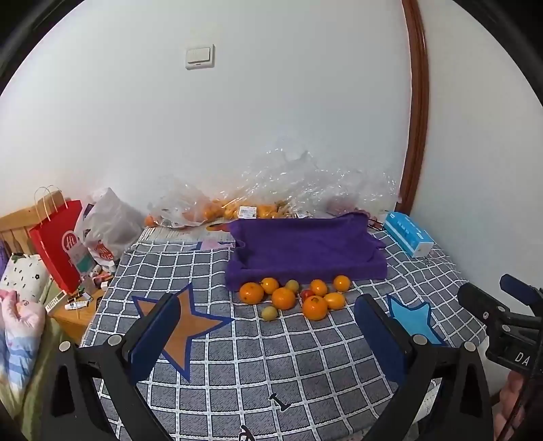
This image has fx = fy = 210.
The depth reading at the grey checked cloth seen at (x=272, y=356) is 26.3 centimeters.
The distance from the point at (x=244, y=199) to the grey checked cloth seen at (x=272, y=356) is 45.8 centimeters.
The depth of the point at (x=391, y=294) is 36.7 centimeters.
